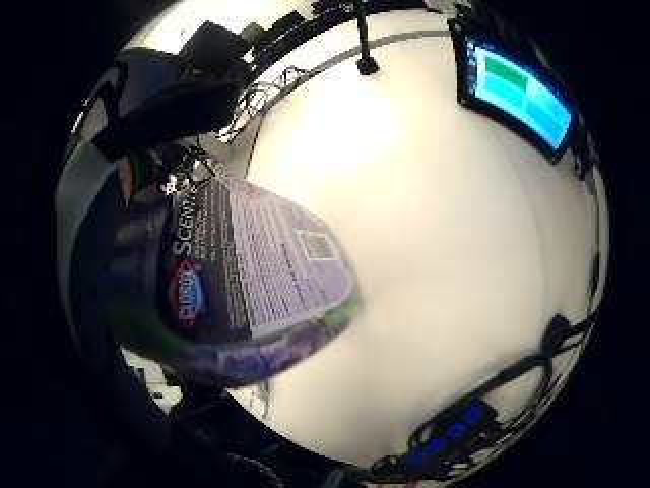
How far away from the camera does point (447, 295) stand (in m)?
0.088

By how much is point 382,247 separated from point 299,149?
172 millimetres

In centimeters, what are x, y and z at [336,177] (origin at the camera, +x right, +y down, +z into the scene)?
(0.7, -6.0, 15.5)

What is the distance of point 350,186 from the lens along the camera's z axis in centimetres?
14.4

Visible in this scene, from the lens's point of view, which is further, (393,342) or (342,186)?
(342,186)

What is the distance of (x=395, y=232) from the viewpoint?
0.117m

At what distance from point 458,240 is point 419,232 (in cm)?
3.0

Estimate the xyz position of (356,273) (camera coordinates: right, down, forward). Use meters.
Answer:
(0.023, 0.034, 0.131)

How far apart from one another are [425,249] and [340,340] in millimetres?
115

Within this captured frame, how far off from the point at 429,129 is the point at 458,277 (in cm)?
12.8

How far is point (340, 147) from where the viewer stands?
15.7 cm

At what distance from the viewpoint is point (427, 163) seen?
10.6 cm

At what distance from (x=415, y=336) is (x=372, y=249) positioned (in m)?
0.080

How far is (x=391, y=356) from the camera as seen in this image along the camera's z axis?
10.2cm

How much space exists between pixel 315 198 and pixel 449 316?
16.5 centimetres

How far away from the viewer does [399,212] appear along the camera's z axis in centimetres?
11.7

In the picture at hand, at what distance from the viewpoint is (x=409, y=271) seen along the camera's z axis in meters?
0.107

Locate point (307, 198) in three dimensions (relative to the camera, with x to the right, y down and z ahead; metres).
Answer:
(-0.026, -0.043, 0.174)

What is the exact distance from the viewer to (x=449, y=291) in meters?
0.087

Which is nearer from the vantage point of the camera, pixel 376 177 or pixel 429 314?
pixel 429 314
